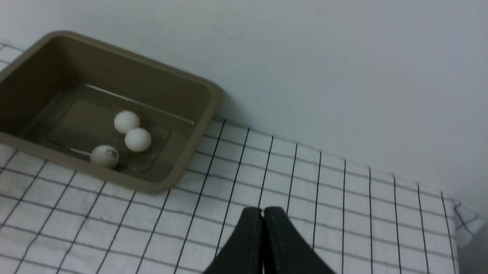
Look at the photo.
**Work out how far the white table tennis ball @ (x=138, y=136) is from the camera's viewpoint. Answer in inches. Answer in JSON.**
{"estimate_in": 21}

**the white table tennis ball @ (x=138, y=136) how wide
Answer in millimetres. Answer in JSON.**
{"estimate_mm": 39}

